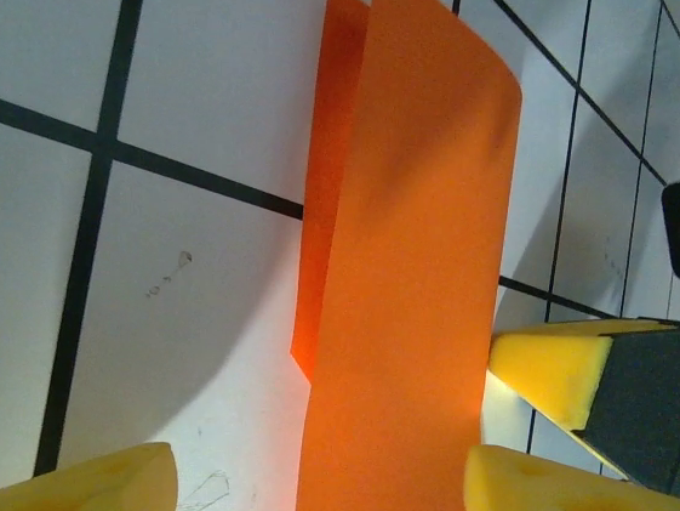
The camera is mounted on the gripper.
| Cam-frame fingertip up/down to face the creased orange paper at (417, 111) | up |
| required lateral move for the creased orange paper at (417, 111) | right |
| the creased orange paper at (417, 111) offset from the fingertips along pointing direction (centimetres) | 7 |
